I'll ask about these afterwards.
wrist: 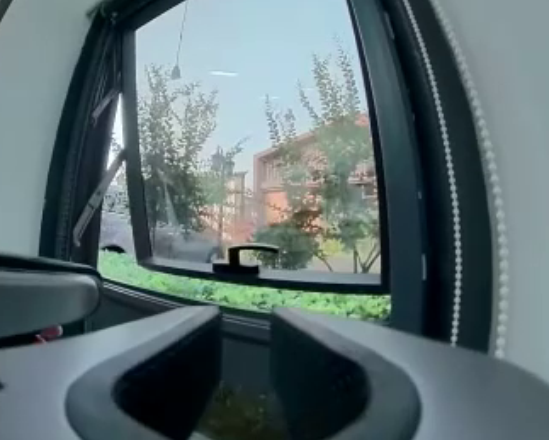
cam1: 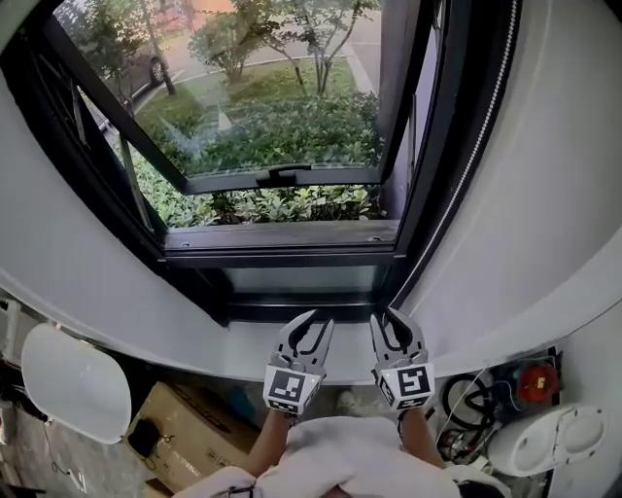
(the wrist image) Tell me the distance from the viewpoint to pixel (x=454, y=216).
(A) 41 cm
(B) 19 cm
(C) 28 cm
(B) 19 cm
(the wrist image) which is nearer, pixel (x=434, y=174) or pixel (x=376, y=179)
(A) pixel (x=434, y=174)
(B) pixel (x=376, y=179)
(A) pixel (x=434, y=174)
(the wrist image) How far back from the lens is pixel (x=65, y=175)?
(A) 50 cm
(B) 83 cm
(A) 50 cm
